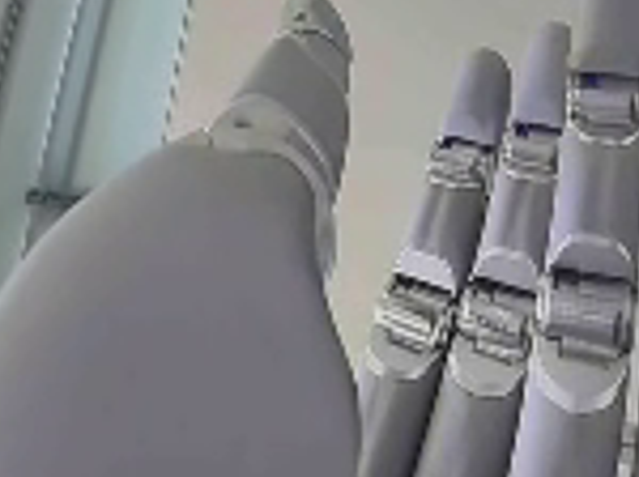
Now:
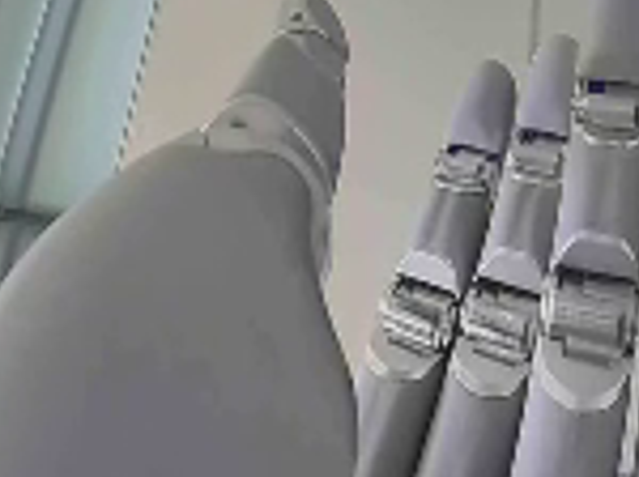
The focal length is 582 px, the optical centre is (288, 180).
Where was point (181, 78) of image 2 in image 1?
[223, 53]
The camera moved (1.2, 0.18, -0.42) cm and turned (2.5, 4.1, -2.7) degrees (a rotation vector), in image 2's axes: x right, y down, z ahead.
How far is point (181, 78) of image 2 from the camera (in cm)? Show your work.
Match in image 1: (223, 53)
Lens distortion: too large to triangulate
Depth by eye: about 112.6 cm
